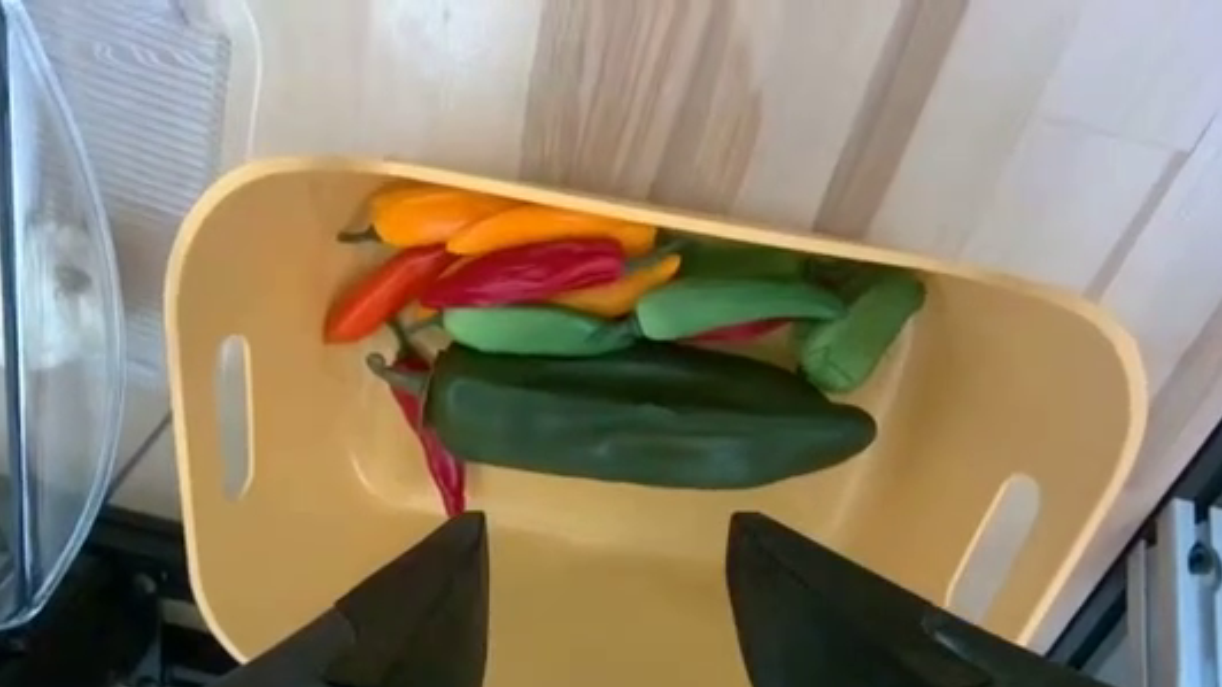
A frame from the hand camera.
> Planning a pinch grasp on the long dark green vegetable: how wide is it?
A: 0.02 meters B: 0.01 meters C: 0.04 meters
C
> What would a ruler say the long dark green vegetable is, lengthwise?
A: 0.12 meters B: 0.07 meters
A
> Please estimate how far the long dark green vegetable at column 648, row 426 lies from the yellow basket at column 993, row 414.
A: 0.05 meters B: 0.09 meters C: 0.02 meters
B
